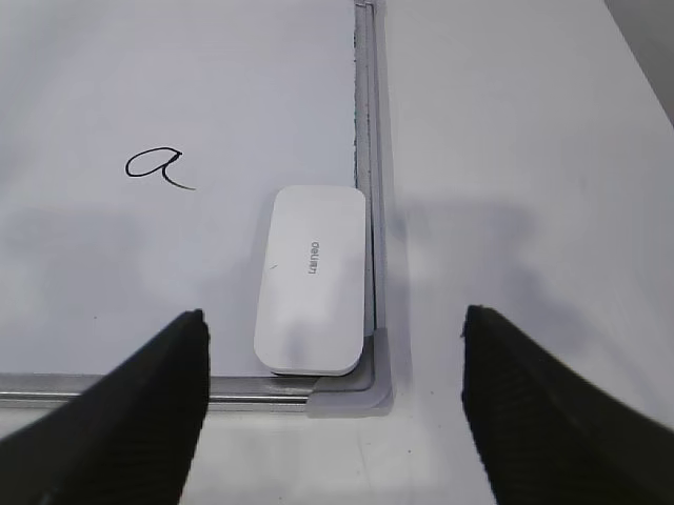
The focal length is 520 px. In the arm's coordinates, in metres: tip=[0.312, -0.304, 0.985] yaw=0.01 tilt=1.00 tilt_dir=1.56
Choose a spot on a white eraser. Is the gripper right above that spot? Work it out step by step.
White eraser: pixel (312, 289)
Where the gripper would land: (320, 469)
Gap right in the image ≈ -0.006 m
Gap up in the image ≈ 0.089 m
Image right, in the arm's axes = (cos(yaw), sin(yaw)) = (cos(0.01), sin(0.01)) = (1.000, 0.010)
Image up, in the arm's axes = (-sin(yaw), cos(yaw)) = (-0.010, 1.000)
Move = gap right × image right + gap up × image up = -0.006 × (1.000, 0.010) + 0.089 × (-0.010, 1.000) = (-0.007, 0.089) m
New position = tip + move = (0.312, -0.304) + (-0.007, 0.089) = (0.305, -0.215) m
Distance to move = √((-0.007)² + 0.089²) = 0.089 m
Lined up (within 0.02 m)? 0.089 ≥ 0.02, so no
